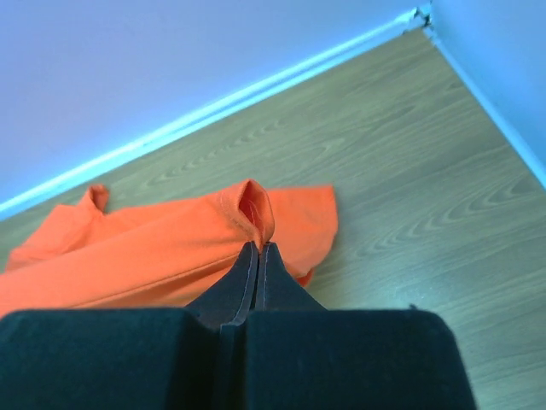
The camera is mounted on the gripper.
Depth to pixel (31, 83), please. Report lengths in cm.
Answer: 45.6 centimetres
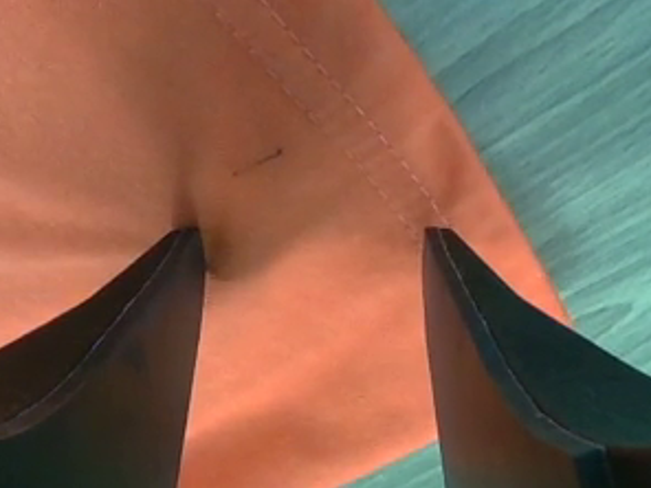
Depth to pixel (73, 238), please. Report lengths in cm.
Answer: 14.7 centimetres
